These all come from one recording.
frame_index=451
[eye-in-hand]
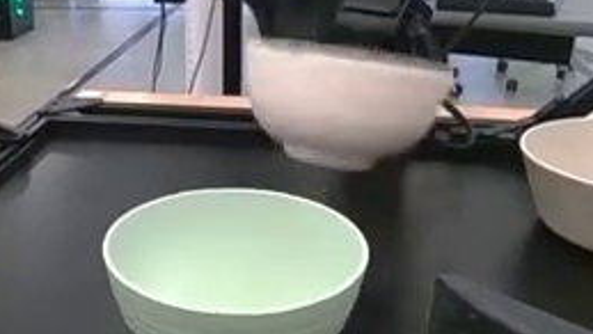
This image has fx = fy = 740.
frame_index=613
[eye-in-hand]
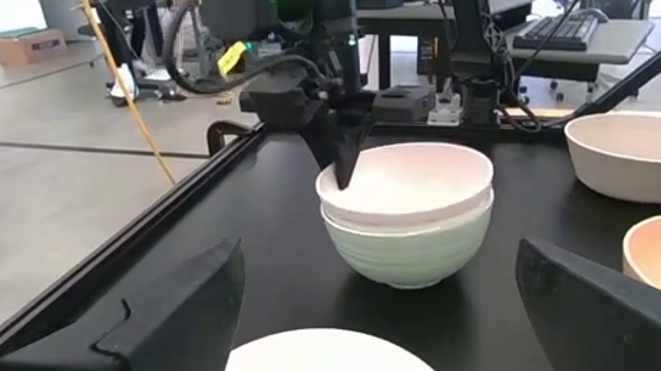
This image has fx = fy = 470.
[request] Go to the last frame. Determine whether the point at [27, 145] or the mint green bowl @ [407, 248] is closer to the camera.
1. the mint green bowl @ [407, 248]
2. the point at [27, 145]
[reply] 1
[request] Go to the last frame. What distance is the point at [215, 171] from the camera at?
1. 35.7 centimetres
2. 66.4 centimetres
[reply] 2
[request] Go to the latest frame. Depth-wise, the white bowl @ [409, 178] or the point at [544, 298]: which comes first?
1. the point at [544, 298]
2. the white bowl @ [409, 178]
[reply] 1
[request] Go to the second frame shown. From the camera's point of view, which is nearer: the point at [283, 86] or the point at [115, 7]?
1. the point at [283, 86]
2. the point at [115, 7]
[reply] 1
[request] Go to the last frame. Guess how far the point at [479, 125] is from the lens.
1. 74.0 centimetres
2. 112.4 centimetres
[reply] 1
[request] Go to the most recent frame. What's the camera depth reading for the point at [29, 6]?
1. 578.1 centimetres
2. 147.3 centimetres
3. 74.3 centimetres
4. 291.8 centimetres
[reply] 1
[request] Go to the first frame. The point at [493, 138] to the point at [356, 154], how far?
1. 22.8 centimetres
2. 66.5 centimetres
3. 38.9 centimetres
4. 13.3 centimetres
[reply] 1
